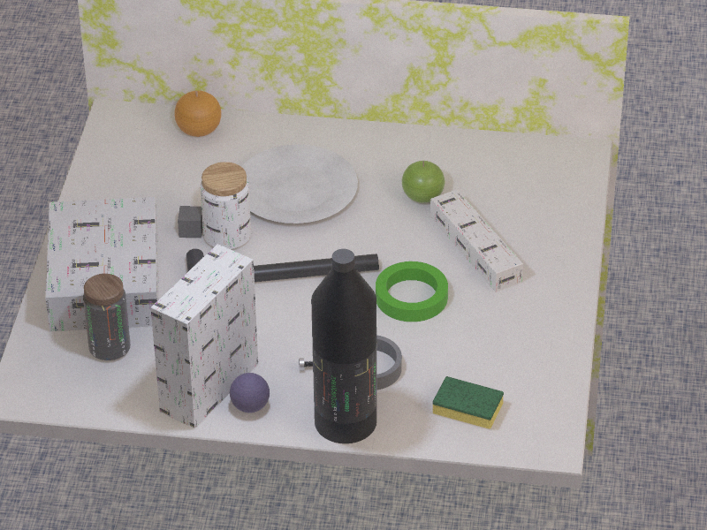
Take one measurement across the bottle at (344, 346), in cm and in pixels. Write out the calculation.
Actual size ≈ 8.6 cm
Edge pixels: (312, 346), (376, 346)
Size in pixels = 376 − 312 = 64 px
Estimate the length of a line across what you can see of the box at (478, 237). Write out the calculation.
Actual size ≈ 5.9 cm
Edge pixels: (461, 253), (491, 227)
Size in pixels = √((491 − 461)² + (253 − 227)²) = 40 px
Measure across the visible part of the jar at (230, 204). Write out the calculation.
Actual size ≈ 7.3 cm
Edge pixels: (201, 206), (250, 204)
Size in pixels = √((250 − 201)² + (206 − 204)²) = 49 px
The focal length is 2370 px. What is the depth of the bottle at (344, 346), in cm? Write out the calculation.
Depth = focal length × actual size ÷ size in pixels = 2370 × 8.6 ÷ 64 = 318.5 cm
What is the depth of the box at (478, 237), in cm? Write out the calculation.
Depth = focal length × actual size ÷ size in pixels = 2370 × 5.9 ÷ 40 = 349.6 cm
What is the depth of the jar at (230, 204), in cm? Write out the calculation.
Depth = focal length × actual size ÷ size in pixels = 2370 × 7.3 ÷ 49 = 353.1 cm
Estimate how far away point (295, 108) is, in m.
3.854
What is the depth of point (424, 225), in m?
3.655
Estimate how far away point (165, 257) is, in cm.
360.4
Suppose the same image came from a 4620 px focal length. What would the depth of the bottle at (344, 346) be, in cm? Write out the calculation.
Depth = focal length × actual size ÷ size in pixels = 4620 × 8.6 ÷ 64 = 620.8 cm
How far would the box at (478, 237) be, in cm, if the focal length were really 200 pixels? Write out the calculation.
Depth = focal length × actual size ÷ size in pixels = 200 × 5.9 ÷ 40 = 29.5 cm
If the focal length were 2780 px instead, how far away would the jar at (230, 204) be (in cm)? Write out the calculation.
Depth = focal length × actual size ÷ size in pixels = 2780 × 7.3 ÷ 49 = 414.2 cm
